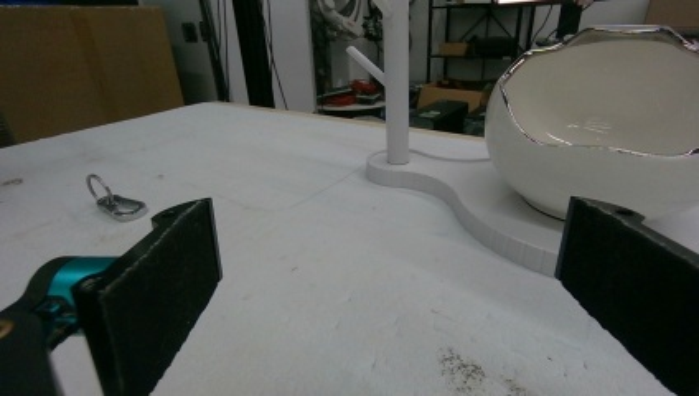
Prompt: Looking at this photo, what's the depth of the egg-shaped bowl located at <602, 124> in metres? Answer in JSON.
Response: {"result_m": 0.256}

Prompt: From the camera, how far is the spot at pixel <399, 236> in metres? Answer in JSON.
Response: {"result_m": 0.229}

Prompt: Measure how far the egg-shaped bowl located at <602, 124> and the spot at pixel <551, 150> are from each other. (in metres) Answer in JSON.
Response: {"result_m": 0.106}

Prompt: The spot at pixel <134, 193> closer than 0.2 m to the lens? Answer in JSON.
Response: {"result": false}

Prompt: I need the actual distance from the spot at pixel <454, 324> to the spot at pixel <134, 193>, not the on-screen one. (in metres) Answer in JSON.
Response: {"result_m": 0.296}

Prompt: Checking: how far is the spot at pixel <551, 150> from my camera right now in metres? Answer in JSON.
Response: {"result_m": 0.188}

